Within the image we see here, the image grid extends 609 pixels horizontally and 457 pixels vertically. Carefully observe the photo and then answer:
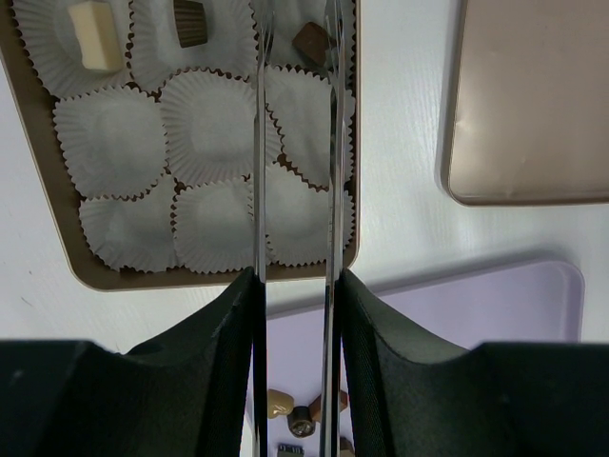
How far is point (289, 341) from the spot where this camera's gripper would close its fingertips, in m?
0.195

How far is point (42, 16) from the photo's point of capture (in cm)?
21.1

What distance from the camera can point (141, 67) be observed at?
22.2 cm

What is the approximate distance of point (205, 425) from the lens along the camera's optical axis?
0.064m

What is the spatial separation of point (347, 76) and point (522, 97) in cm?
13.3

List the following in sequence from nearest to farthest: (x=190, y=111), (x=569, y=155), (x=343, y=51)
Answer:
(x=343, y=51)
(x=190, y=111)
(x=569, y=155)

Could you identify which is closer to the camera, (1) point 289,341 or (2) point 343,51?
(2) point 343,51

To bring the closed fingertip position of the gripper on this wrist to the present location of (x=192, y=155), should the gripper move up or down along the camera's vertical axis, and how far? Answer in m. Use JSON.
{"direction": "up", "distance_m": 0.068}

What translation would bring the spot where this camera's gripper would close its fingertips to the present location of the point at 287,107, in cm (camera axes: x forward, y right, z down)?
(8.0, -0.7, -9.4)

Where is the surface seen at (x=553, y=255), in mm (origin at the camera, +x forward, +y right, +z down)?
(308, 206, 21)

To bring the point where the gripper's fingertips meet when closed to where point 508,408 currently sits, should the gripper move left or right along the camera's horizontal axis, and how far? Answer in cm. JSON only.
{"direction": "right", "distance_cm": 2.1}

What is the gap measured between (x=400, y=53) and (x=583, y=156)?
0.532 ft

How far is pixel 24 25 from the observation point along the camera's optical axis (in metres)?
0.203

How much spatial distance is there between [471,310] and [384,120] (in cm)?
18.2

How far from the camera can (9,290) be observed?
30.1cm

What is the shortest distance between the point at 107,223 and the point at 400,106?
22.1cm

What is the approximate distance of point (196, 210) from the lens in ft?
0.892

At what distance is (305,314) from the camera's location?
0.318 meters

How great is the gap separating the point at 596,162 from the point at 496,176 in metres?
0.077

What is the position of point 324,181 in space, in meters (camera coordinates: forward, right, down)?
(0.248, 0.012, -0.033)

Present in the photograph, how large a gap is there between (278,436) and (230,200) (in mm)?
249

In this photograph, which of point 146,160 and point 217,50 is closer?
point 217,50

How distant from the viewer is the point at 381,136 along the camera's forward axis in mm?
266

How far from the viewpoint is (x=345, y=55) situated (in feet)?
0.724

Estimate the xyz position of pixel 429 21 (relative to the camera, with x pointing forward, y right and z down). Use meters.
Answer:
(0.240, 0.080, -0.135)

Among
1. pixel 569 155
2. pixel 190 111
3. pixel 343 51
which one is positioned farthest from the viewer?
pixel 569 155

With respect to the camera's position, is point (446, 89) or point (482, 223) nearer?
point (446, 89)
